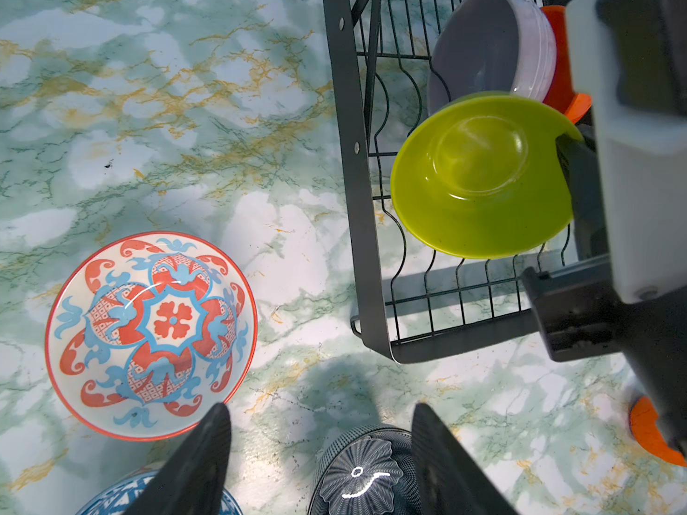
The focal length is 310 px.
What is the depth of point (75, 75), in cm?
24.6
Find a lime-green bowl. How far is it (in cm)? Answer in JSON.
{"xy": [479, 188], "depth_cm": 23.5}
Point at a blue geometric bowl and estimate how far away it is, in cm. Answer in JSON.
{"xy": [112, 501], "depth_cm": 18.7}
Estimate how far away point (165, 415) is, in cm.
20.8
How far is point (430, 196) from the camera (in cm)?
24.2
